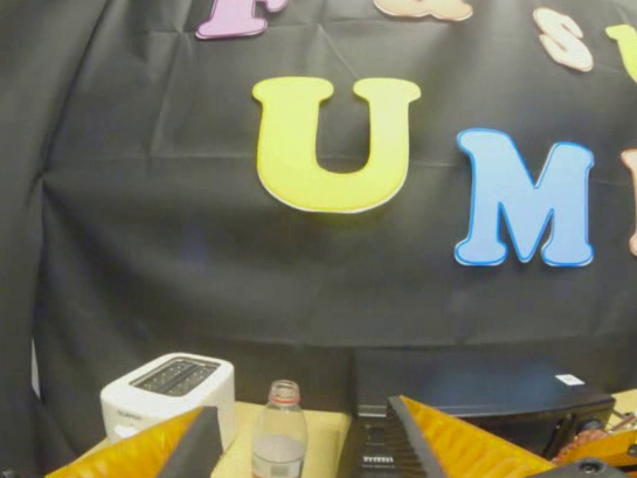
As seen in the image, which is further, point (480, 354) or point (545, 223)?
point (545, 223)

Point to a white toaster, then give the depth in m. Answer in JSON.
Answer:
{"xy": [168, 390], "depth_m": 0.420}

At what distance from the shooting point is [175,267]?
73.6 centimetres

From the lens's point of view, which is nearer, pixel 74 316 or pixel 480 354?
pixel 480 354

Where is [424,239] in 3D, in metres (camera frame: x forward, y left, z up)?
(0.734, -0.215, 0.000)

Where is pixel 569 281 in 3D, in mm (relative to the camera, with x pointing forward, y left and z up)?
(715, -581, -107)

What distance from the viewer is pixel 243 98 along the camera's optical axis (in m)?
0.759

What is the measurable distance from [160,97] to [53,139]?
312 mm

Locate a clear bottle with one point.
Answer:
(278, 451)

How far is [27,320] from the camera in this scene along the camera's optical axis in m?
0.614

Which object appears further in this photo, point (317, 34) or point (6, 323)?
point (317, 34)

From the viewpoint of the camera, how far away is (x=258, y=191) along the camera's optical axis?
0.741 metres

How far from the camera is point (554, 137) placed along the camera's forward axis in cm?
74.7

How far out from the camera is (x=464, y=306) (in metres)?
0.722

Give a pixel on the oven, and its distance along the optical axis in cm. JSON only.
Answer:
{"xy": [479, 396], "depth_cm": 39.3}

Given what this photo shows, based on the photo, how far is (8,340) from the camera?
21.72 inches

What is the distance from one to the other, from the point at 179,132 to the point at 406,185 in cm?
50.3

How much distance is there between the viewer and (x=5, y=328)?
1.795ft

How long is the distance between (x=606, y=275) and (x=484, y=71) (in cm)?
63.0

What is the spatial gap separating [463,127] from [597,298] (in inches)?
22.26
